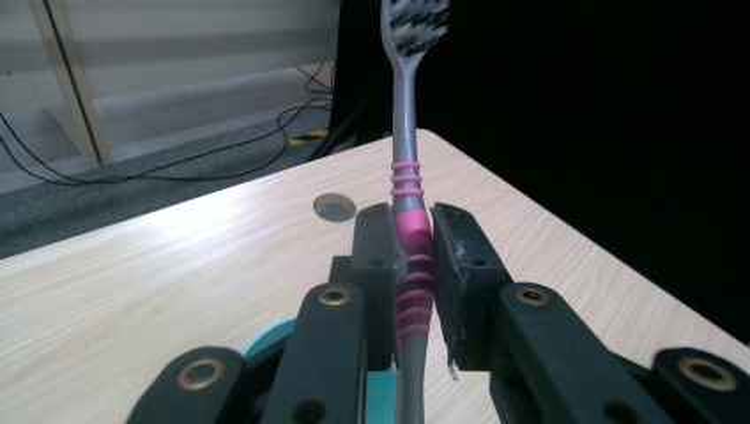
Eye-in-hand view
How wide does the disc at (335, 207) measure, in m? approximately 0.047 metres
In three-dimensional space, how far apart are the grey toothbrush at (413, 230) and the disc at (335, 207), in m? approximately 0.347 metres
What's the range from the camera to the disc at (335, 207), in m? approximately 0.445 metres
